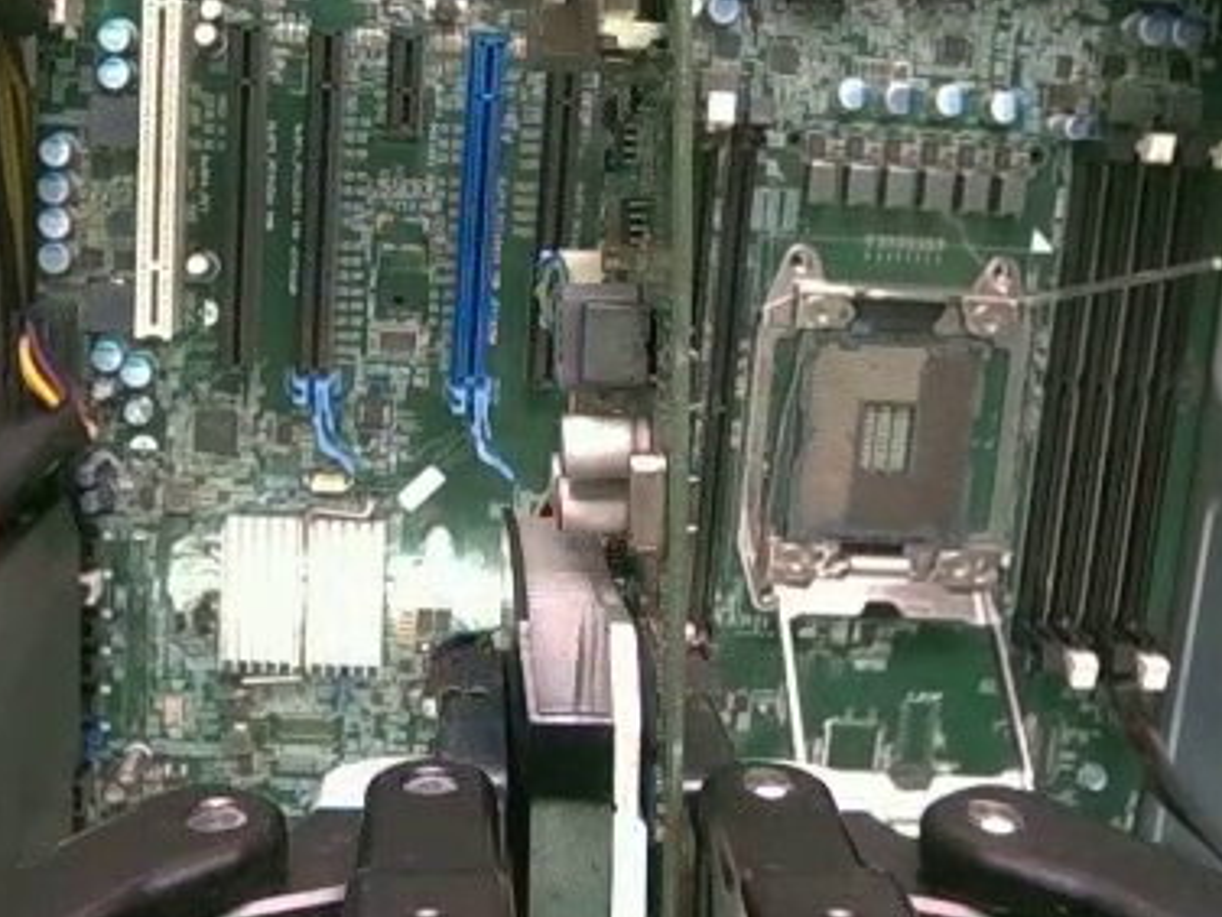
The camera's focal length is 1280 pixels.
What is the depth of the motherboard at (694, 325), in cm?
34.4
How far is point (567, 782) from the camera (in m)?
0.115
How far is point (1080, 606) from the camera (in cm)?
36.2
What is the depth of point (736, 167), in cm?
33.6
